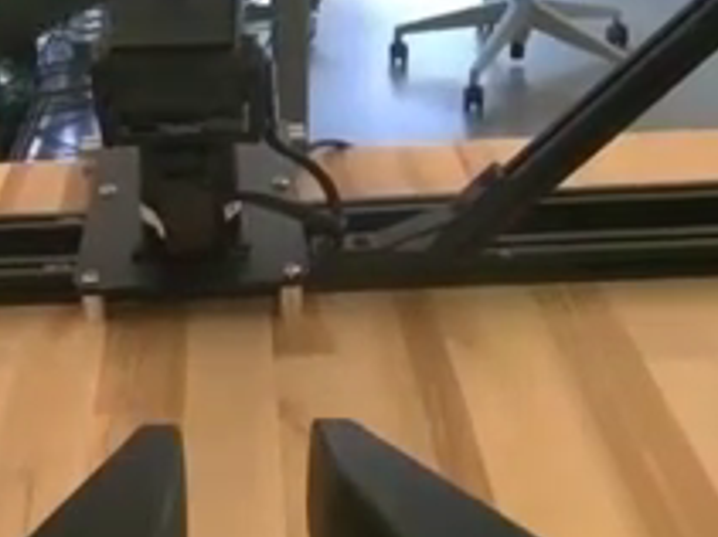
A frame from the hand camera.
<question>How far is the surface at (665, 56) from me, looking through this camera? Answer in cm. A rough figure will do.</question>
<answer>Somewhere near 56 cm.</answer>
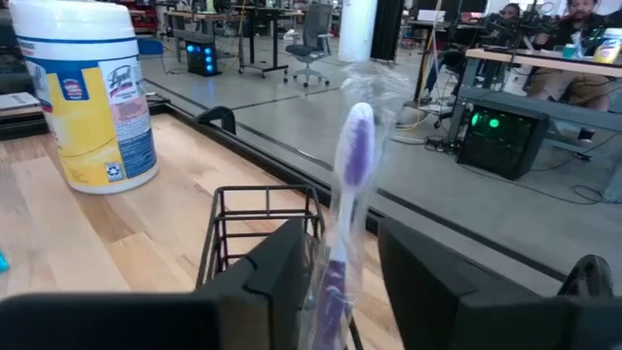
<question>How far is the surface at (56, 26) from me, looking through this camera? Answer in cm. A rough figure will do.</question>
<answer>Somewhere near 31 cm.</answer>
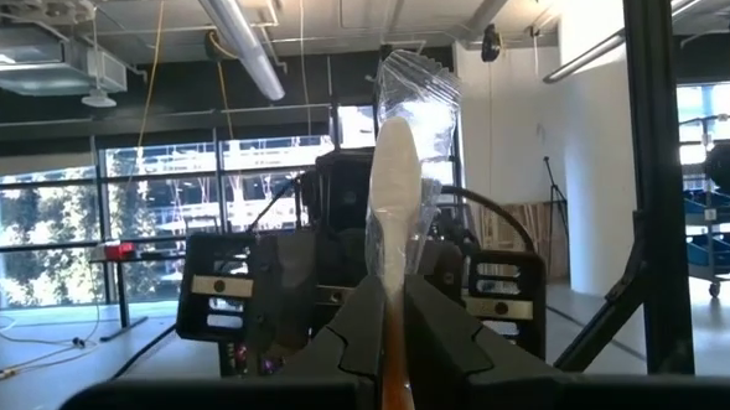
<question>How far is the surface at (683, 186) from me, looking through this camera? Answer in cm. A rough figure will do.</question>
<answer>Somewhere near 44 cm.</answer>
